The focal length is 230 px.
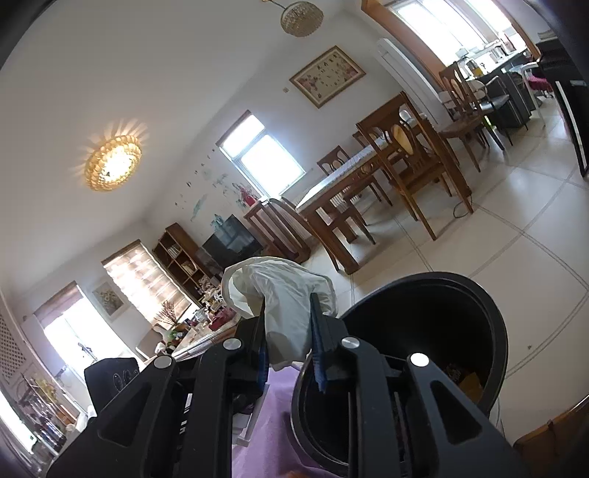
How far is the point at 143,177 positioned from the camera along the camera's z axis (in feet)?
10.043

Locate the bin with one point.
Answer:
(490, 316)

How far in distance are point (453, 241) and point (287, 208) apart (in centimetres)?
150.3

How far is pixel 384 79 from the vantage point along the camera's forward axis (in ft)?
7.791

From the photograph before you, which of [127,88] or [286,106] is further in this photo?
[286,106]

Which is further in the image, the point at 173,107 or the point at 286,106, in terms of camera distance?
the point at 286,106

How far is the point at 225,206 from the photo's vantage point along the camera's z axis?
378.5 centimetres

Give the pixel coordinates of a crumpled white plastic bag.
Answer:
(284,294)

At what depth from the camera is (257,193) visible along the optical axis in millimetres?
3529

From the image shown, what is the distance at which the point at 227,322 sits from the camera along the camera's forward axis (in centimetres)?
190.9

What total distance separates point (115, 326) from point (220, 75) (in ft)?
13.794

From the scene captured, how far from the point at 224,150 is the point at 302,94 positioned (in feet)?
5.104

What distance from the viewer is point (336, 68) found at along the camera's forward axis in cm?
247.1

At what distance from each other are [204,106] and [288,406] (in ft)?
11.832

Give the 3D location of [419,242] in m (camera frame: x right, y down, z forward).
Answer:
(0.998, -0.036, 1.557)

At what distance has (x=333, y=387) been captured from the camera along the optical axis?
0.209ft

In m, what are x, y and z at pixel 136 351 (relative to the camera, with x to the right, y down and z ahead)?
(-2.612, 1.765, 2.883)

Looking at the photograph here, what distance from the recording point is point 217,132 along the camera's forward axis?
10.752 ft

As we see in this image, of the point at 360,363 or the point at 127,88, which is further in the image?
the point at 127,88
